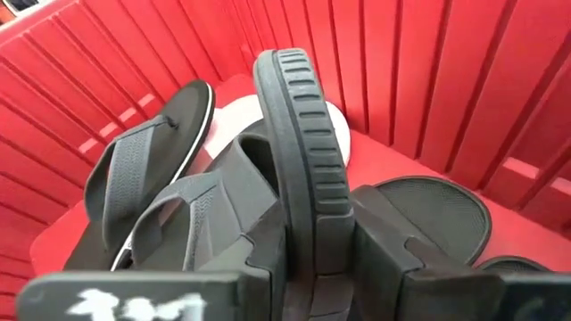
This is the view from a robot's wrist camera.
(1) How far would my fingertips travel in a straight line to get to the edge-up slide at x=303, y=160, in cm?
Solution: Around 4 centimeters, I'd say.
